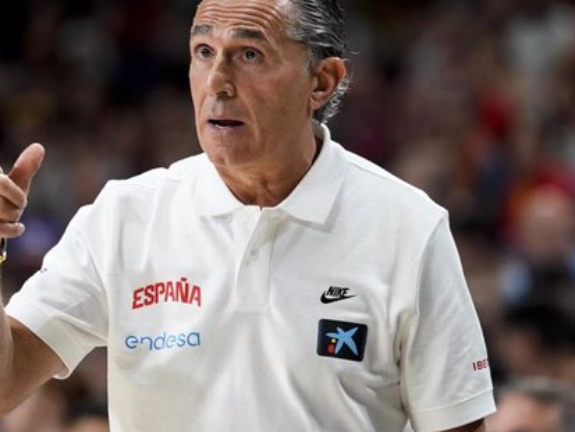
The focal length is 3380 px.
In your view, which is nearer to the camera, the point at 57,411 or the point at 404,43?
the point at 57,411

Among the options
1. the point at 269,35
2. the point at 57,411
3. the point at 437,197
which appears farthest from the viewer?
the point at 437,197

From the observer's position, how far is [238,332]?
246 inches

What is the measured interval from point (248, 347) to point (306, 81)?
53 centimetres

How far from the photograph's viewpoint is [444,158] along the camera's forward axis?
20.2m

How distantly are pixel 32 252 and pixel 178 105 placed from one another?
5.01 m

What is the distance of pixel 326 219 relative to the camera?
21.1 ft

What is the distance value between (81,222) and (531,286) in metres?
9.55

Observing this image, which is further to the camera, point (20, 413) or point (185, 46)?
point (185, 46)

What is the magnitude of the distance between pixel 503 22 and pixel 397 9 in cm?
267

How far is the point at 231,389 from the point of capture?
244 inches

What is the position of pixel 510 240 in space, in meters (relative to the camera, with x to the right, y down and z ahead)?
(1.28, 0.14, 19.51)

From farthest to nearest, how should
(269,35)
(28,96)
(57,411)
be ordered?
(28,96)
(57,411)
(269,35)

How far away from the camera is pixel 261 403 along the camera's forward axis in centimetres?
617

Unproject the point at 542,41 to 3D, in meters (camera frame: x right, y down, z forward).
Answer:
(1.65, -1.13, 21.94)

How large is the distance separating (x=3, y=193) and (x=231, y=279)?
25.3 inches

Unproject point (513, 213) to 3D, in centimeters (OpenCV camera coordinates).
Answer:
(130, -1, 1956)

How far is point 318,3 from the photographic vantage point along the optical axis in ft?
21.0

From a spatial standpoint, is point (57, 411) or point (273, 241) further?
point (57, 411)

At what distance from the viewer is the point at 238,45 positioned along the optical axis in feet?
20.4

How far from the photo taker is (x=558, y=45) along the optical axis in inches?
853

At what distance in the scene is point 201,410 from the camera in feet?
20.5

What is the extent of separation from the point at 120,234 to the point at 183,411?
1.39ft
